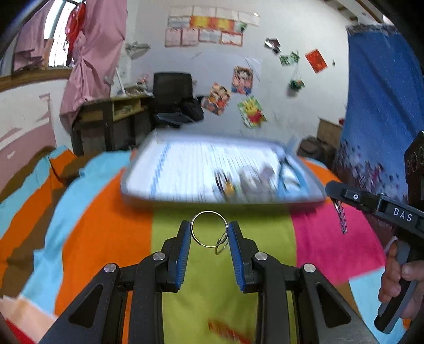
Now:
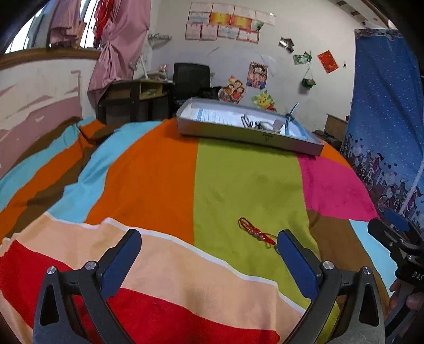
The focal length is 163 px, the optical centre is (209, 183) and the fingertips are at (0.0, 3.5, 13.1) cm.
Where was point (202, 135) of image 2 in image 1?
[159, 206]
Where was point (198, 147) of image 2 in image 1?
[152, 230]
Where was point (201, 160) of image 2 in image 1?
[154, 251]
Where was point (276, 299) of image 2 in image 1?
out of view
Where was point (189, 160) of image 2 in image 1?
[140, 254]
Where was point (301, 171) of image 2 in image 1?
[296, 241]
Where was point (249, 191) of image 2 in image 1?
[224, 287]
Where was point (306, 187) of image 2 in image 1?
[301, 261]
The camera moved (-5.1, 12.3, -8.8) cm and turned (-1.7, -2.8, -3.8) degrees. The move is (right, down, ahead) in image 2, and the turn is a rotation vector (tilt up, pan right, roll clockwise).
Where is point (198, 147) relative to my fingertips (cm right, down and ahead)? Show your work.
In image 1: (152, 230)
Lens distortion: small
Corrected for the turn = (152, 230) rotated by (1.7, 2.8, 3.8) degrees = (158, 221)
Disparity in y = 221 - 147 = 74 px
Pixels from centre = 221 - 183 = 38 px
Depth = (focal length * move down - pixels from centre * move ahead) / disparity = (163 * 12.3 - 38 * (-8.8)) / 74 = (2004.9 - (-334.4)) / 74 = 2339.3 / 74 = 31.6 cm
Right of the camera ≈ -2.2 cm
Down from the camera ≈ -7.2 cm
Offset = (right, down, depth) - fingertips = (-2.2, -7.2, 31.6) - (0.0, 3.5, 13.1) = (-2.2, -10.7, 18.5) cm
Between the fingers? no
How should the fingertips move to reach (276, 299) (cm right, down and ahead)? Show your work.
In image 1: out of view, so can't triangulate
Depth by eye ≈ 14.5 cm
Right of the camera ≈ 7.9 cm
Down from the camera ≈ 13.7 cm
Offset = (right, down, depth) - fingertips = (7.9, 13.7, 14.5) - (0.0, 3.5, 13.1) = (7.9, 10.2, 1.4) cm
Between the fingers? no
